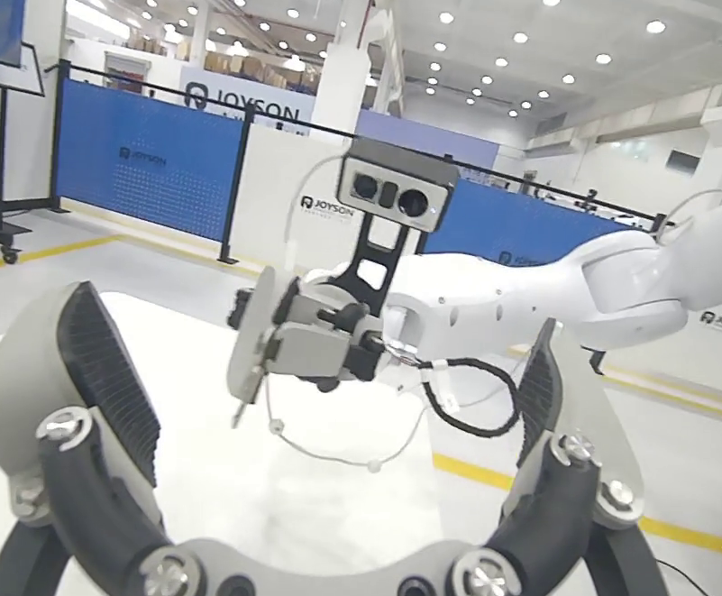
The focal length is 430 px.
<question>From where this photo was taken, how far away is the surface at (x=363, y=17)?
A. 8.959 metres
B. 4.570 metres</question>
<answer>B.</answer>
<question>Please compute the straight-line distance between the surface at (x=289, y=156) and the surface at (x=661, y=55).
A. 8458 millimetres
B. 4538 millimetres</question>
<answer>B.</answer>
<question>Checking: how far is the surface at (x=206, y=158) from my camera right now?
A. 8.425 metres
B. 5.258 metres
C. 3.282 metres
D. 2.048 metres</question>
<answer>C.</answer>
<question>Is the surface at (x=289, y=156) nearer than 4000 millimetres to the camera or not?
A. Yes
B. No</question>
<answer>A.</answer>
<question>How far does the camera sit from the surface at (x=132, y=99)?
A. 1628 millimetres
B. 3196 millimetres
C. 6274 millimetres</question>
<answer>B.</answer>
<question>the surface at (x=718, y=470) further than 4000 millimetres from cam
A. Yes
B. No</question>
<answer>B.</answer>
